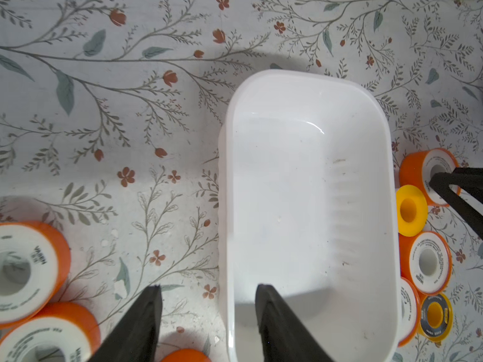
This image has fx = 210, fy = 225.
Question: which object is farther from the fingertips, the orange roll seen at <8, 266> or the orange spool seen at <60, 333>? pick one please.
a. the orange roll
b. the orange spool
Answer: a. the orange roll

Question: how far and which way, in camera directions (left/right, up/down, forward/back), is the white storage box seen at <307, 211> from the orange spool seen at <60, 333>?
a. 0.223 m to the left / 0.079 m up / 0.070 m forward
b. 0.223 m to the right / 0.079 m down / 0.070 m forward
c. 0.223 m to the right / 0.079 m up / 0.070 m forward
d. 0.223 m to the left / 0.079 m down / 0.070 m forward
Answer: c. 0.223 m to the right / 0.079 m up / 0.070 m forward

